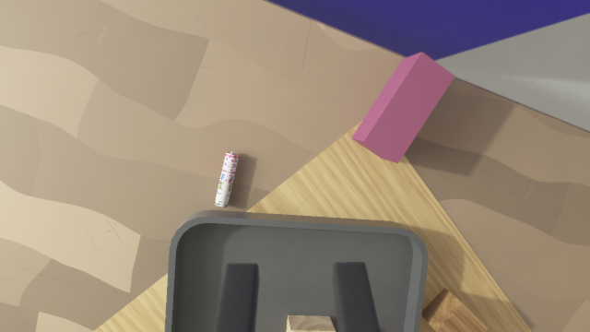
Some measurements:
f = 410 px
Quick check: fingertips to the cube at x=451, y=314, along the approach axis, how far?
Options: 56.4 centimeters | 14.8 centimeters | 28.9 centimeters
14.8 centimeters
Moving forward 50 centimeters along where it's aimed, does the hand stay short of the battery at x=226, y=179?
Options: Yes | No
No
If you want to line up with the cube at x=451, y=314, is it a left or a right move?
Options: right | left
right
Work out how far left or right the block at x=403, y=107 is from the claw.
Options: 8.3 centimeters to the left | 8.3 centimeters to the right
8.3 centimeters to the right
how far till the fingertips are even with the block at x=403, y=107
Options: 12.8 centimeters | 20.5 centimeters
20.5 centimeters
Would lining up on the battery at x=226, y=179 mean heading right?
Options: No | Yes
No
